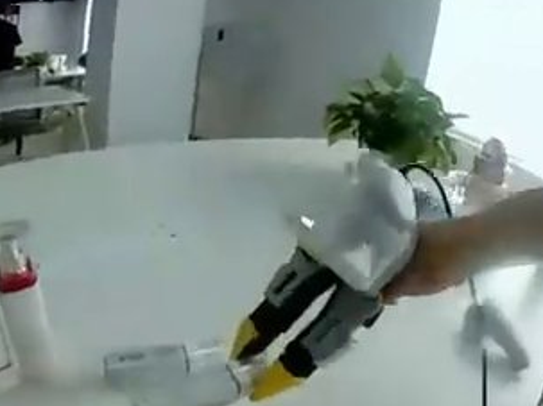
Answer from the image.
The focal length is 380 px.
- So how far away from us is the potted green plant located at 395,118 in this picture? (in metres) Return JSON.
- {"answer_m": 0.92}
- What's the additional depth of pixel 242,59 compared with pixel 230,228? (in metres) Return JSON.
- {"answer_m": 2.55}
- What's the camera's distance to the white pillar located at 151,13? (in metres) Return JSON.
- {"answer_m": 2.41}
